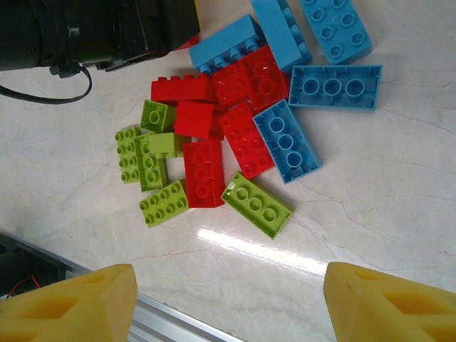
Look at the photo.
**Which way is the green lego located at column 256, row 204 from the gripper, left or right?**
right

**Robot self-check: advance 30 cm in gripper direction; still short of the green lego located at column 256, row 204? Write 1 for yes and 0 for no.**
0

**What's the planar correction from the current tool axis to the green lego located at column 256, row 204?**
2.8 cm to the right and 6.9 cm down

